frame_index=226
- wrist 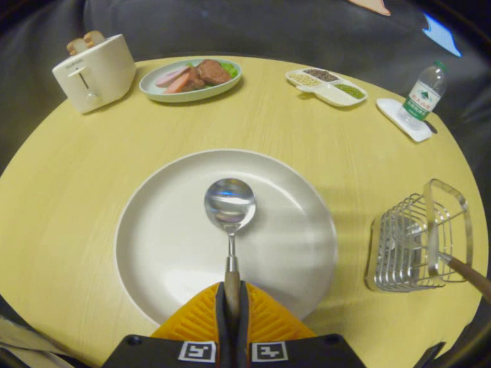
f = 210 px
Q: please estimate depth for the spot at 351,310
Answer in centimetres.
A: 15.7
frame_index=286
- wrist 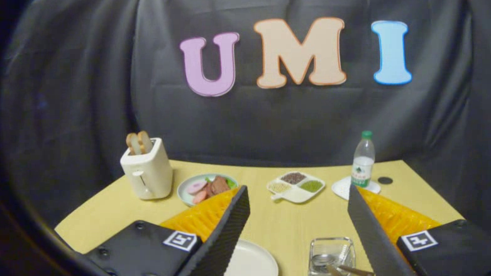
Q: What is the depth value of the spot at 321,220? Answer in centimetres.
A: 48.7
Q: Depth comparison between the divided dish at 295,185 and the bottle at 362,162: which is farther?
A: divided dish
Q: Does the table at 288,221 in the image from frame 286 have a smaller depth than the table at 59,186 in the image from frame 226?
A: Nope.
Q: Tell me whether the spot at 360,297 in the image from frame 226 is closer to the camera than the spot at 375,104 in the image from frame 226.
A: Yep.
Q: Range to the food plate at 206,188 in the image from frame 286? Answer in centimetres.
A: 66.7
